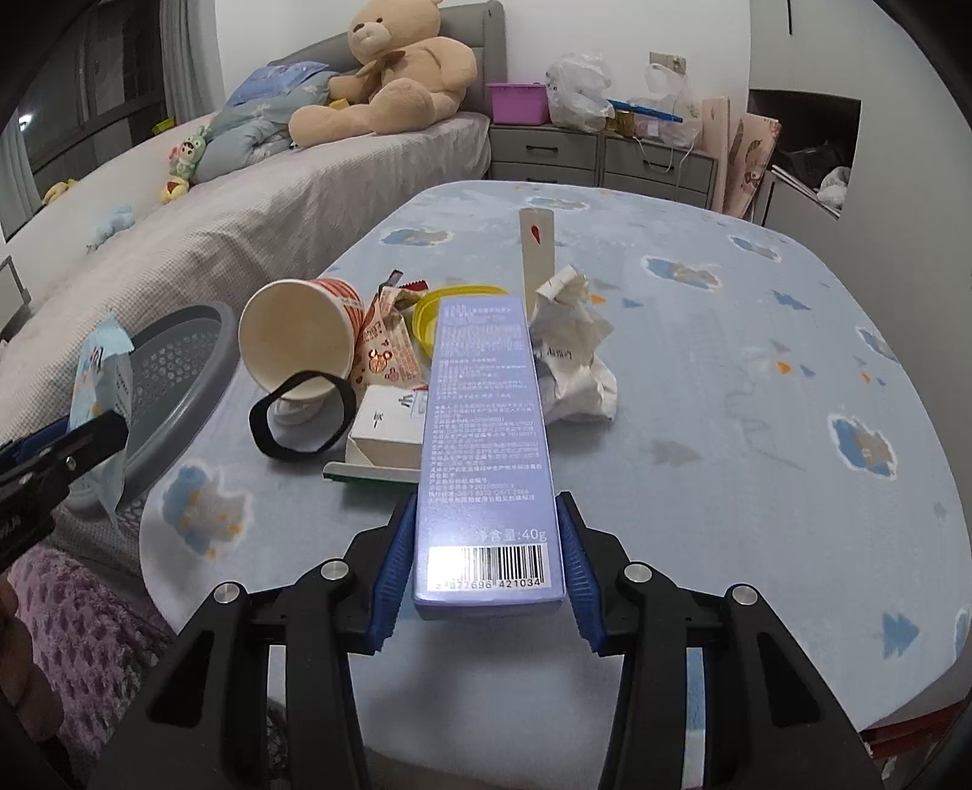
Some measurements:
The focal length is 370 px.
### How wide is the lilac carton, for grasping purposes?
About 4.1 cm.

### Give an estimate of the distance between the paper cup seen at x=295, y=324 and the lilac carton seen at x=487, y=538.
About 15.9 cm.

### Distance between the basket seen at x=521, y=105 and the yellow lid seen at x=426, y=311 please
About 142.2 cm.

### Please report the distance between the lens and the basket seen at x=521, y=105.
About 111.5 cm.

